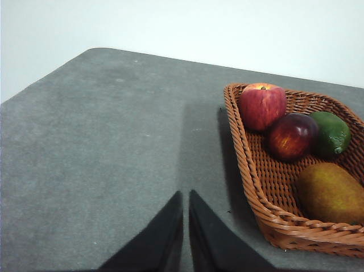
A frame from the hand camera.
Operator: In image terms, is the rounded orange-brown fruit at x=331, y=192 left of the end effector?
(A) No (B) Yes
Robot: A
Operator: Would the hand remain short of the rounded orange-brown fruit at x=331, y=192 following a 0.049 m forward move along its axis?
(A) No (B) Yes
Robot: B
